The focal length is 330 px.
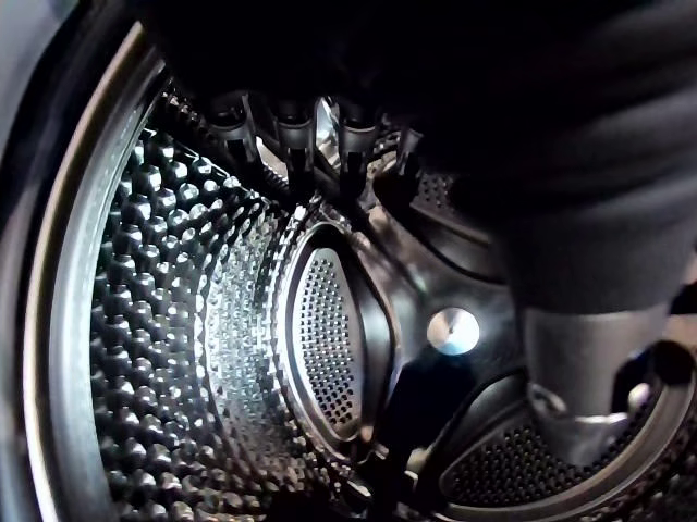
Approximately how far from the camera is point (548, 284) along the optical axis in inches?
2.85

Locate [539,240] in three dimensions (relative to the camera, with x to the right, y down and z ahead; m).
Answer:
(0.034, -0.006, 0.061)

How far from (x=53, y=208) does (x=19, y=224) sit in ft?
0.04

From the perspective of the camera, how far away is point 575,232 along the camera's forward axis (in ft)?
0.20

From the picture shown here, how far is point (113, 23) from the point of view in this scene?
149 millimetres

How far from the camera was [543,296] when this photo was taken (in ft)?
0.25

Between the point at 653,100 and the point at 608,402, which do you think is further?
the point at 608,402

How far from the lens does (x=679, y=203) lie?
64mm

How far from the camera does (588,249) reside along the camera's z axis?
0.191ft

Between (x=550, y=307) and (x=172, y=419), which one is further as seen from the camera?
(x=172, y=419)

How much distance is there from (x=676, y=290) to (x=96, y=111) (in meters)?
0.19

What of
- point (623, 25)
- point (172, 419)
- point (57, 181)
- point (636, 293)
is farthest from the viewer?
point (172, 419)

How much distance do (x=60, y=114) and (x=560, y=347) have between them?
21.4cm

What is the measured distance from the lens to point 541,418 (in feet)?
0.32

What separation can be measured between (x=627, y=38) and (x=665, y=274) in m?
0.04

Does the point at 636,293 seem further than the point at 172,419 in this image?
No

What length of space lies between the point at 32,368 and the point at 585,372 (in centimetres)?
19.4

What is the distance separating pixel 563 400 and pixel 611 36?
82mm

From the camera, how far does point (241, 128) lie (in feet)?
0.38

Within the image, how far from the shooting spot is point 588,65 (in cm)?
5.0

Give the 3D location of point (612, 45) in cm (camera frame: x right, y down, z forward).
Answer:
(3.6, -3.2, 4.6)

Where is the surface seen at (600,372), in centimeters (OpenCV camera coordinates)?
(5.1, 2.1, 6.9)

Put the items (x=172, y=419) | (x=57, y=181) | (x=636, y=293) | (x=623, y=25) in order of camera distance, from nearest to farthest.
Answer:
1. (x=623, y=25)
2. (x=636, y=293)
3. (x=57, y=181)
4. (x=172, y=419)
